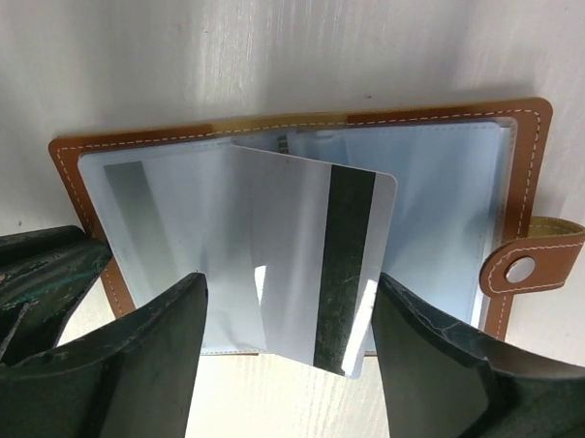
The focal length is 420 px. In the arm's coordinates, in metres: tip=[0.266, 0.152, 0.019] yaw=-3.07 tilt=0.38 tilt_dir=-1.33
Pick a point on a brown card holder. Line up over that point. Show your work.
Brown card holder: pixel (533, 255)
Where the gripper would land: (286, 272)
Error right in the picture ≈ 0.084 m
Error up in the picture ≈ 0.012 m
Picture right, in the arm's axes = (cos(yaw), sin(yaw)) = (cos(-3.07), sin(-3.07)) = (-0.997, -0.072)
Picture up, in the arm's axes = (-sin(yaw), cos(yaw)) = (0.072, -0.997)
Move = error right * picture right + error up * picture up = 0.084 * (-0.997, -0.072) + 0.012 * (0.072, -0.997) = (-0.083, -0.018) m
Target = tip + move = (0.266, 0.152) + (-0.083, -0.018) = (0.183, 0.134) m
Length of the move = sqrt((-0.083)^2 + (-0.018)^2) = 0.085 m
Already lined up (within 0.02 m)? 0.085 >= 0.02, so no
